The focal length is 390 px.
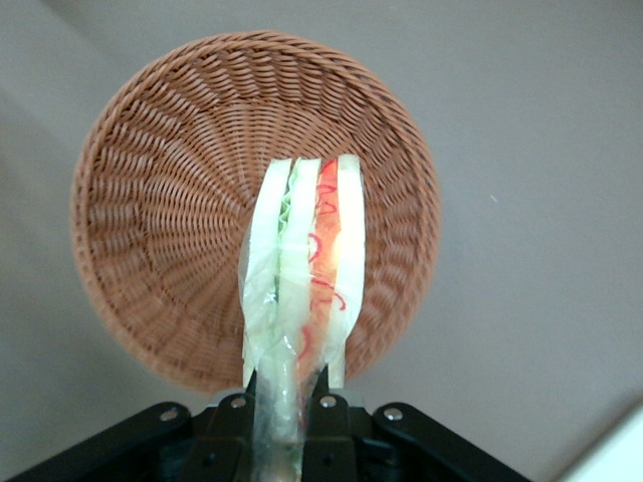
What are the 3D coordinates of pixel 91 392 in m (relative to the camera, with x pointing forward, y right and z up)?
(0.371, -0.223, -0.140)

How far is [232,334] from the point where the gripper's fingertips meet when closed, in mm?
200

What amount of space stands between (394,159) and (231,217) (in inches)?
5.84

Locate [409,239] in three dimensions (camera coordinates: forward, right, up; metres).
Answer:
(0.319, 0.070, 0.005)

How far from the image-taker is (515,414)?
1.216 feet

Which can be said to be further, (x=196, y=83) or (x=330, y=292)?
(x=196, y=83)

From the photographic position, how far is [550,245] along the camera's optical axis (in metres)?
0.360

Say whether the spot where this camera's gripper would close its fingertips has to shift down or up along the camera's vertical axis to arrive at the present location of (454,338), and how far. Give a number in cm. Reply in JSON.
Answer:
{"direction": "down", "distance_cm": 3.5}

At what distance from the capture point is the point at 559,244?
0.360m

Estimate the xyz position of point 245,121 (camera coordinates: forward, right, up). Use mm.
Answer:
(339, -69, 109)

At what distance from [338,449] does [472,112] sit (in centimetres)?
33.9

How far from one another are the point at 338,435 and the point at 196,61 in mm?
301

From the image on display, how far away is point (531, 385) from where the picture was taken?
0.369 metres

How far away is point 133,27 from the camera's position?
13.74 inches

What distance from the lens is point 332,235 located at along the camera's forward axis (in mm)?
154

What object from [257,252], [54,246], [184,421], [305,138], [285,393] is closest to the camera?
[184,421]

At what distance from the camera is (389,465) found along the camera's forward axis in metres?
0.106

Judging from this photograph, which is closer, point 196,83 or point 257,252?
point 257,252

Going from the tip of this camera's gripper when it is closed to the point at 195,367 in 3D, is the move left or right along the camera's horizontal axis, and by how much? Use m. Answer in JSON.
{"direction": "left", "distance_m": 0.096}

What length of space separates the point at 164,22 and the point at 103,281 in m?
0.236

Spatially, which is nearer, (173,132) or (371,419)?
(371,419)

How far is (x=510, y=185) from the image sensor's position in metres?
0.357

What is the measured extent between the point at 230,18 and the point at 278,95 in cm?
8.7

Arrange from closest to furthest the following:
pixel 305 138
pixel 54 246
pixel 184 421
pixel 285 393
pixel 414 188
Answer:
pixel 184 421, pixel 285 393, pixel 414 188, pixel 305 138, pixel 54 246

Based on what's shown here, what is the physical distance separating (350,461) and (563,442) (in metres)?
0.391

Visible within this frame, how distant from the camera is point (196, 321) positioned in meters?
0.349

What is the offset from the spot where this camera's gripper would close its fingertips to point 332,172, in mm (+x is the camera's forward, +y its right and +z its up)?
(6, 16, 85)
